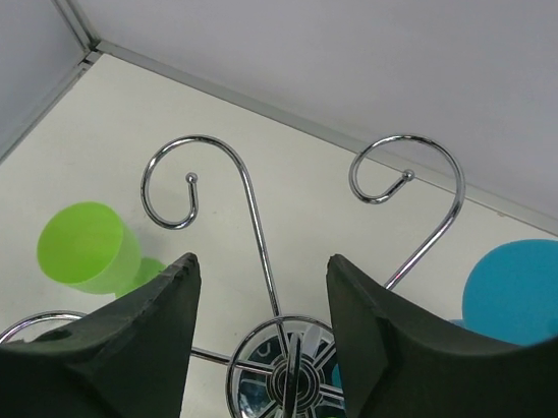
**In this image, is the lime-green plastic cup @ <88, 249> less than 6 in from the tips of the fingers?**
no

